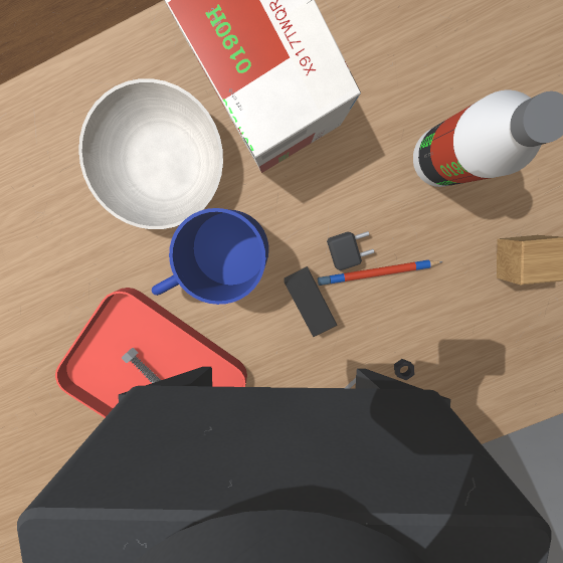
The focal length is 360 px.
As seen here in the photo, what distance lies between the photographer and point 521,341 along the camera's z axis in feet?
1.310

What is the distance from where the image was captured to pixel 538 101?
218mm

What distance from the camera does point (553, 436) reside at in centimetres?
69.5

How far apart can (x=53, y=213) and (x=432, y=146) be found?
0.382 m

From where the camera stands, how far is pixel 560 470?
0.628m

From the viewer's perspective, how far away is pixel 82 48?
0.346 meters

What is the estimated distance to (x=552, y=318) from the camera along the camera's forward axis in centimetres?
39.4

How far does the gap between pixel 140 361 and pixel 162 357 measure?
0.023 metres

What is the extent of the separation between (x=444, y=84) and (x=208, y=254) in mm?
292

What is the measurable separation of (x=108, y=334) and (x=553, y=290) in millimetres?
492

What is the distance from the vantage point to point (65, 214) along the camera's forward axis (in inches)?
14.76

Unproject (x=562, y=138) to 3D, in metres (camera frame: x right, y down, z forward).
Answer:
(0.284, -0.145, 0.360)

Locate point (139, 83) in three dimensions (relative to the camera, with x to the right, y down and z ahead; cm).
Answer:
(-12.8, -17.7, 31.9)

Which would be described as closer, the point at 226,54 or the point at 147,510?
the point at 147,510

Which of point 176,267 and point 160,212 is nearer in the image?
point 176,267

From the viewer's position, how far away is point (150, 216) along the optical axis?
355mm

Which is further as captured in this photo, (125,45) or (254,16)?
(125,45)
